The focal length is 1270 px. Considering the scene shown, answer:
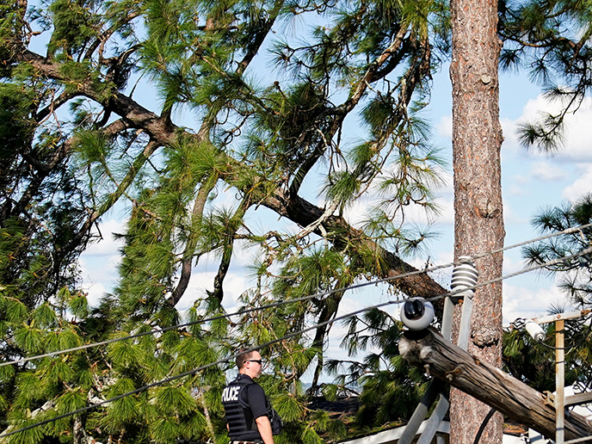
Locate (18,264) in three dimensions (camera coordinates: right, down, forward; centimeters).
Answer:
(-396, 64, 1902)

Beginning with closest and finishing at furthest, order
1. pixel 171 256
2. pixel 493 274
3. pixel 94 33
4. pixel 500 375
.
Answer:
1. pixel 500 375
2. pixel 493 274
3. pixel 171 256
4. pixel 94 33

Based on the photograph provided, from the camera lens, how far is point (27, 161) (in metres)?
19.4

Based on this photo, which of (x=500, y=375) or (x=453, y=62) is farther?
(x=453, y=62)

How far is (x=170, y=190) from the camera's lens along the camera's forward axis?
15.5 meters

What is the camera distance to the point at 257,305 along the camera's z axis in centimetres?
1464

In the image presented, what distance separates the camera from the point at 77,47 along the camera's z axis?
19.2 meters

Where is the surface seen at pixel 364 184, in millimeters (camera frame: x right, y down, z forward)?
(850, -463, 15853)

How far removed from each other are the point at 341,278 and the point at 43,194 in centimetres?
665

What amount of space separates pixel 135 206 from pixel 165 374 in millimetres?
2400

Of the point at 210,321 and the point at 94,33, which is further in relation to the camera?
the point at 94,33

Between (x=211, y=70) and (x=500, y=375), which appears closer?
(x=500, y=375)

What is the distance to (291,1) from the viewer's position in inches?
636

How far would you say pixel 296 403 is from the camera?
15682mm

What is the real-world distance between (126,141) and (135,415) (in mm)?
4719

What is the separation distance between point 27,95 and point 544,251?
755cm

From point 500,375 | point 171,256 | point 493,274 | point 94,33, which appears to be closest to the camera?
point 500,375

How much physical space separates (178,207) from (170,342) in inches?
63.0

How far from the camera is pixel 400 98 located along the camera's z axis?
16677 millimetres

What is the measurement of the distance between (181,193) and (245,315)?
163 centimetres

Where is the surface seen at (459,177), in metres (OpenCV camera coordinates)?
(1.71, -0.47, 13.30)

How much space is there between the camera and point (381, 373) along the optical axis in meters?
17.4

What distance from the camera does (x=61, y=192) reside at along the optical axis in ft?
64.9
